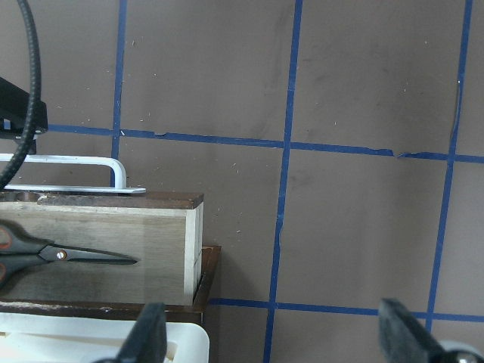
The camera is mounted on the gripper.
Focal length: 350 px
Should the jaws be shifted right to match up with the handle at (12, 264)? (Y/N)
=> N
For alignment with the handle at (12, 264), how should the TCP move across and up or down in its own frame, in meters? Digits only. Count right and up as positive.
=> [-0.228, -0.035]
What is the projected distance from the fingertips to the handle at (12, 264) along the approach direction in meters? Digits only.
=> 0.159
